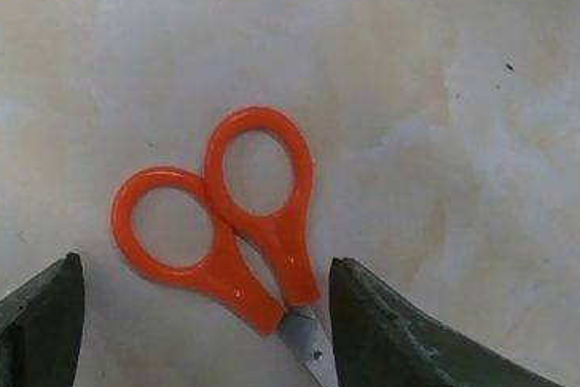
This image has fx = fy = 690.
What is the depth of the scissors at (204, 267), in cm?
15.3
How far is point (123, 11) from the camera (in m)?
0.143
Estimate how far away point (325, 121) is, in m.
0.151
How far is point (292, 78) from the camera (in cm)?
14.9
